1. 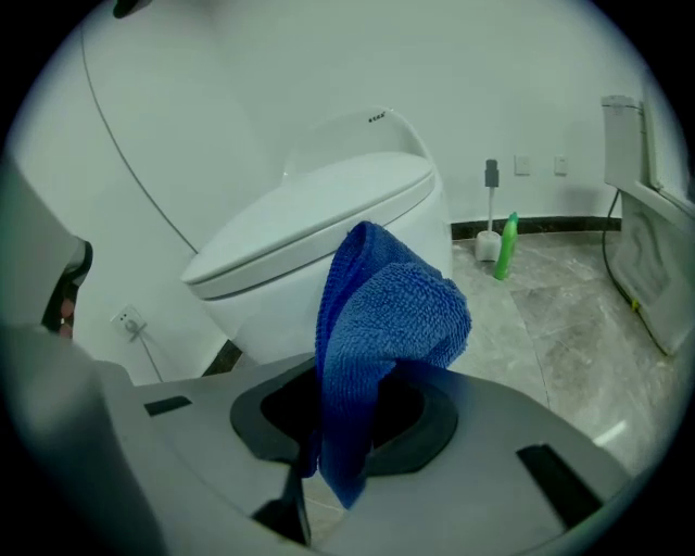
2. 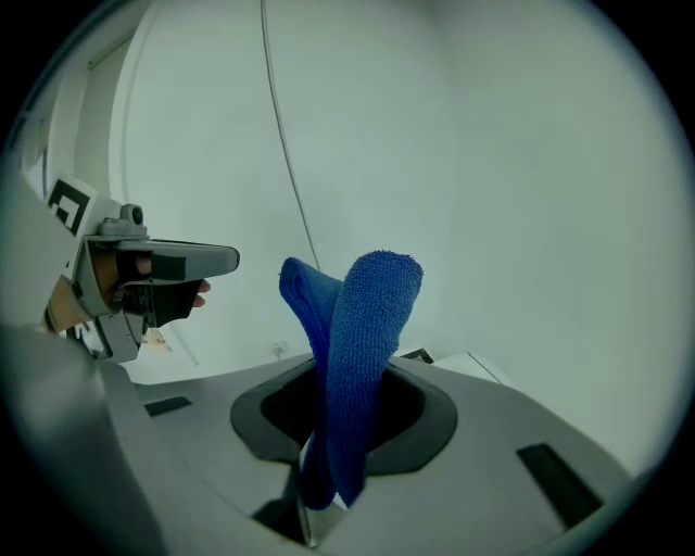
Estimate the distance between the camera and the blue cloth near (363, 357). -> Roughly 6.8 cm
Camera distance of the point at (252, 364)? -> Roughly 75.5 cm
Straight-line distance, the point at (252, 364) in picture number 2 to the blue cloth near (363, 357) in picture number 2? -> Roughly 97.2 cm
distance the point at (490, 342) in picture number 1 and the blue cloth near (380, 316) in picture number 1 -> Roughly 52.0 cm
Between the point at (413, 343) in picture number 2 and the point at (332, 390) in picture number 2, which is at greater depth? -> The point at (413, 343) in picture number 2
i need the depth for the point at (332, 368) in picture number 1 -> Roughly 7.1 cm
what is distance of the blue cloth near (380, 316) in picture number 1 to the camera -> Roughly 7.5 cm
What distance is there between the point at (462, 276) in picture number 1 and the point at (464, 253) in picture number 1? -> Roughly 16.2 cm
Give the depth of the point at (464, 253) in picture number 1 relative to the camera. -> Roughly 66.2 cm
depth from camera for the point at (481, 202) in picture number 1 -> Roughly 63.1 cm
